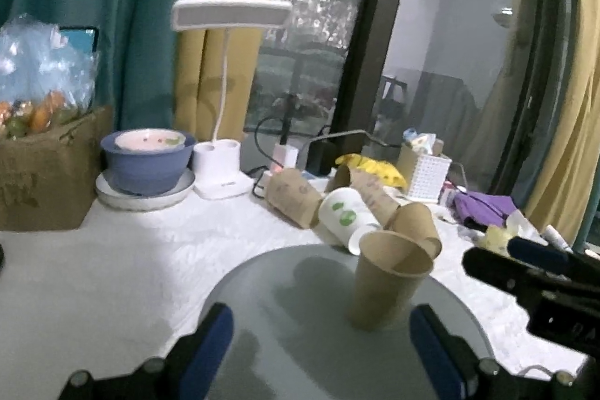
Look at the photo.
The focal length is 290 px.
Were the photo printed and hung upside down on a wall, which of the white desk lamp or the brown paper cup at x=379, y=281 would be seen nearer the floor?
the white desk lamp
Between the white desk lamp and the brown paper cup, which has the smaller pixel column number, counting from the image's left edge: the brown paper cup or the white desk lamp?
the white desk lamp
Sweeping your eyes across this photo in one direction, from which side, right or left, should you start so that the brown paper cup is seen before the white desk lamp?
right
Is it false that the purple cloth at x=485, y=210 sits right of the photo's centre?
no
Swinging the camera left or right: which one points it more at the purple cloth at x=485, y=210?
right
